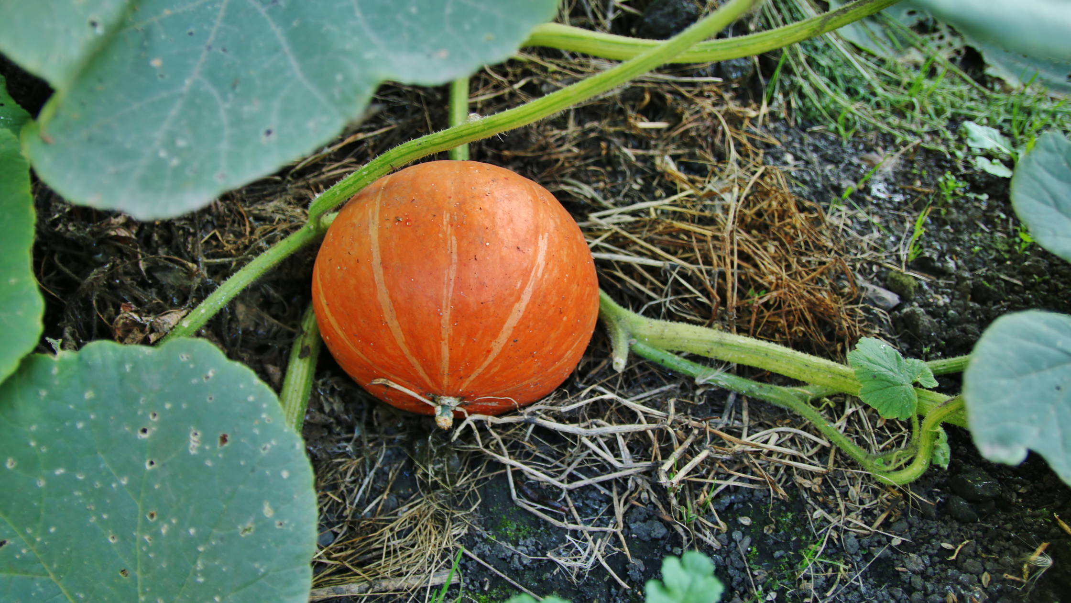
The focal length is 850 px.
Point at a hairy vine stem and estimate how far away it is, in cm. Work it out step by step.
Pixel: (779, 396)
Edge pixels: (599, 316), (965, 425)
Apparent size = √((965 − 599)² + (425 − 316)²) = 382 px
Physical size ≈ 27.1 cm
Depth = focal length × physical size / apparent size = 850 × 27.1 / 382 = 60.3 cm
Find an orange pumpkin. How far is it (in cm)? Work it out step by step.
Pixel: (456, 290)
Edge pixels: (313, 275), (598, 305)
Apparent size = √((598 − 313)² + (305 − 275)²) = 287 px
Physical size ≈ 18.0 cm
Depth = focal length × physical size / apparent size = 850 × 18.0 / 287 = 53.3 cm
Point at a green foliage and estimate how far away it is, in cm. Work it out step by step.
Pixel: (888, 378)
Edge pixels: (856, 347), (917, 405)
Apparent size = √((917 − 856)² + (405 − 347)²) = 84 px
Physical size ≈ 5.2 cm
Depth = focal length × physical size / apparent size = 850 × 5.2 / 84 = 52.6 cm
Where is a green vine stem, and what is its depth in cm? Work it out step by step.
Pixel: (740, 351)
Edge pixels: (602, 318), (965, 415)
Apparent size = √((965 − 602)² + (415 − 318)²) = 376 px
Physical size ≈ 26.9 cm
Depth = focal length × physical size / apparent size = 850 × 26.9 / 376 = 60.8 cm
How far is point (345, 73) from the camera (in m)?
0.43
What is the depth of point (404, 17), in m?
0.44
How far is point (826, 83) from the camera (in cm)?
77.3
